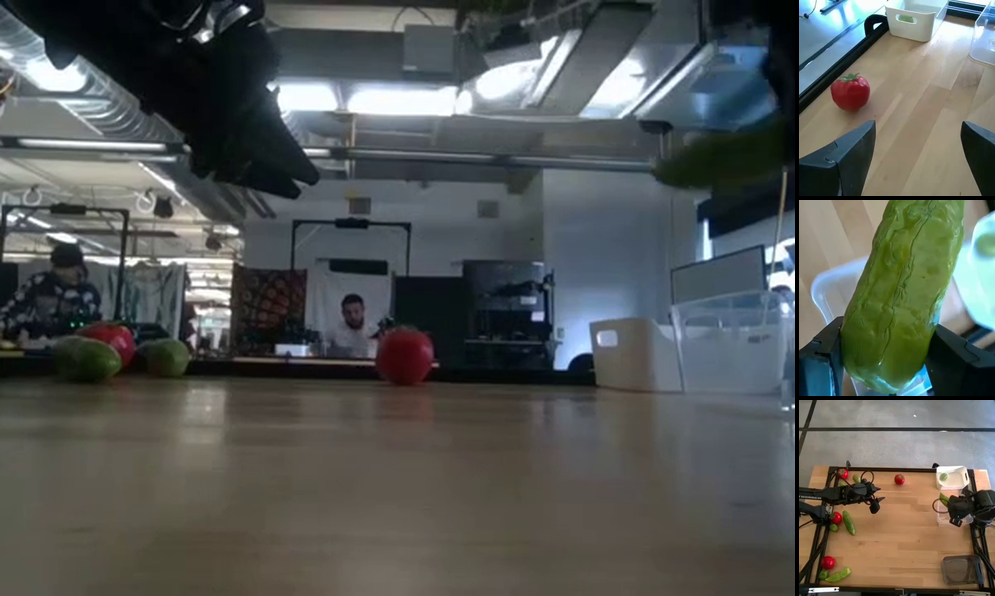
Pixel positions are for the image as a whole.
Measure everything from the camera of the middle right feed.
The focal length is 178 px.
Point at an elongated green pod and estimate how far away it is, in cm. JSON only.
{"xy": [903, 293], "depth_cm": 7.6}
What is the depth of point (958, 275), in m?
0.327
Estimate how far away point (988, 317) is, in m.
0.311
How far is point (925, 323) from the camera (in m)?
0.077
